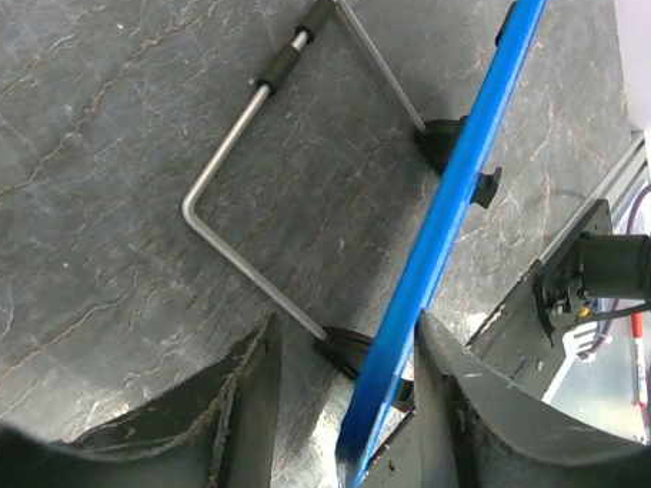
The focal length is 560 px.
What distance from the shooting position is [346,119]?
1.012ft

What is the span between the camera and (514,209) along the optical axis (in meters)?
0.458

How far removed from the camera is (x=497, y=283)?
43.7 centimetres

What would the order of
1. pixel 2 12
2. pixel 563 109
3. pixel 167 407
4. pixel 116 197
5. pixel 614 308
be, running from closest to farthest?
pixel 167 407 → pixel 2 12 → pixel 116 197 → pixel 563 109 → pixel 614 308

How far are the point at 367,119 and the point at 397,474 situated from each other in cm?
21.5

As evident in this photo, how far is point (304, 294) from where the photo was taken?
0.936ft

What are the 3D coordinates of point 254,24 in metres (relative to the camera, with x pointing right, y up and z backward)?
(-0.033, 0.102, -0.263)

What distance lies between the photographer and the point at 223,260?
9.85 inches

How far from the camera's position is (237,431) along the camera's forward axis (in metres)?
0.087

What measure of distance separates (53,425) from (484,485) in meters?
0.180

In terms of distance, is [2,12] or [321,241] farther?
[321,241]

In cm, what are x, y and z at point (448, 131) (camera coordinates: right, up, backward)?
(7.7, 6.9, -34.5)

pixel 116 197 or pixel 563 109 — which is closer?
pixel 116 197

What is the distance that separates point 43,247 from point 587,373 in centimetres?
55.3

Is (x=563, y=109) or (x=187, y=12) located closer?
(x=187, y=12)

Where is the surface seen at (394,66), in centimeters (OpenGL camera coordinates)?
(4.2, 10.8, -33.9)

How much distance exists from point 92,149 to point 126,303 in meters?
0.059

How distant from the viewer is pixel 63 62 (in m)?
0.202

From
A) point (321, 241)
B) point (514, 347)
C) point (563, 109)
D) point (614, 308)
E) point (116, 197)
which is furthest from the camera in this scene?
point (614, 308)

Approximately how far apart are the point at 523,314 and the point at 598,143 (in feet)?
0.874

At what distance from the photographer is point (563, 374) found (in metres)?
0.527

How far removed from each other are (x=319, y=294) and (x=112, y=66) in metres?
0.144

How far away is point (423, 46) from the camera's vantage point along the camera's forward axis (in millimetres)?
362
